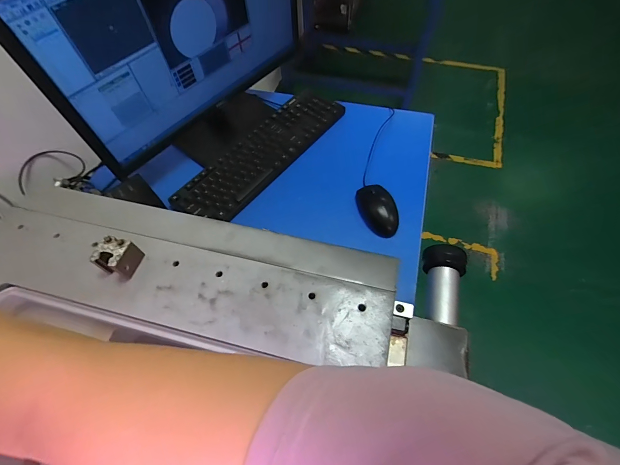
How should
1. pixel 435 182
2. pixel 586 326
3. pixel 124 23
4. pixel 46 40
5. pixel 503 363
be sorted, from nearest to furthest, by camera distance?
pixel 46 40
pixel 124 23
pixel 586 326
pixel 503 363
pixel 435 182

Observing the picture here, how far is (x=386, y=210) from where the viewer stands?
22.47 inches

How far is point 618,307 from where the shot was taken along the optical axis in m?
0.882

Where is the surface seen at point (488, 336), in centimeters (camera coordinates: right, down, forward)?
(68.2, 39.8, 121.2)

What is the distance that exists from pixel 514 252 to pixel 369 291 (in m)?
1.137

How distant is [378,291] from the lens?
311mm

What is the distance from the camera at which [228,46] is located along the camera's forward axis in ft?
1.950

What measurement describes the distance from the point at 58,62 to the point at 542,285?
1472mm

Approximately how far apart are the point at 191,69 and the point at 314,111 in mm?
261

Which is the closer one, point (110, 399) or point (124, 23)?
point (110, 399)

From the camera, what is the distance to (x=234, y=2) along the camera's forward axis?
1.817 feet

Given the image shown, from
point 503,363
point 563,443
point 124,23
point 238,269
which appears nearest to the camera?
point 563,443

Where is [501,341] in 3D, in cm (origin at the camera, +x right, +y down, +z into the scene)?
(71.8, 40.9, 118.6)

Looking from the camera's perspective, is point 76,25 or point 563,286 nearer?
point 76,25

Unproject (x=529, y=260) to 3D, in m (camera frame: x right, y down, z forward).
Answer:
(0.811, 0.104, 1.169)

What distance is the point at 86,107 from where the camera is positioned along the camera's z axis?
0.469m

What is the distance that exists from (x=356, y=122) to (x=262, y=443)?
713 millimetres

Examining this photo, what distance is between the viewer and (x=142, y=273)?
332mm

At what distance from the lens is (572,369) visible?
1.084 m

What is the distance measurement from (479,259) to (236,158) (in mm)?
963

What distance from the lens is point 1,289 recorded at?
12.89 inches

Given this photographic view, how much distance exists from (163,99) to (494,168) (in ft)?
4.185

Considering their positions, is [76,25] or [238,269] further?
[76,25]
